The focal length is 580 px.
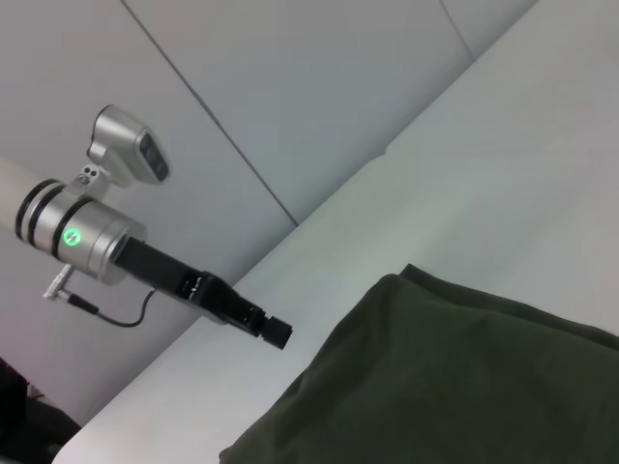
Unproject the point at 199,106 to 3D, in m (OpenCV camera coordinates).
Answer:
(-0.150, -0.167, 0.769)

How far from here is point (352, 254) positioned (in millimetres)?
643

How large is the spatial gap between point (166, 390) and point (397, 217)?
0.325m

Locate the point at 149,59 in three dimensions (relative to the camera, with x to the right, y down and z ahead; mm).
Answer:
(-207, -219, 739)

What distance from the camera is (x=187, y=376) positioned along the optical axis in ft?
2.179

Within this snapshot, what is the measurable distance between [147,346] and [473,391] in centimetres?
52.4

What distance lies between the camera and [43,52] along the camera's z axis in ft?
2.266

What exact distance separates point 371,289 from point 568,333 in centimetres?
19.9

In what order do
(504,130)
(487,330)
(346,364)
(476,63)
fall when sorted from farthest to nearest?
(476,63), (504,130), (346,364), (487,330)

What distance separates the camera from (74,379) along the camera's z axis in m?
0.751

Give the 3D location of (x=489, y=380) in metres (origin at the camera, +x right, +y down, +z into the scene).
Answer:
(0.110, 0.091, 0.369)

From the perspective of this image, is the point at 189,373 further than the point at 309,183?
No

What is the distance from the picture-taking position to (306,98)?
0.826 meters

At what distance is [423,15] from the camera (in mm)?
884

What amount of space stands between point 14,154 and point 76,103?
0.302ft

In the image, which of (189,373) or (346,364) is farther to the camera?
(189,373)

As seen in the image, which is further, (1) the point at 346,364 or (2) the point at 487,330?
(1) the point at 346,364

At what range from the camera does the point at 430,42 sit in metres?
0.894

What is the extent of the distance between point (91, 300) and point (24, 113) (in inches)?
9.34

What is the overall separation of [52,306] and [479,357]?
0.548m

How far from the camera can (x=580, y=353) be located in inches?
13.03

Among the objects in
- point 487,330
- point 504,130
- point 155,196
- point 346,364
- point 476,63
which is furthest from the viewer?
point 476,63

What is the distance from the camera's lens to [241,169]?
2.625 ft
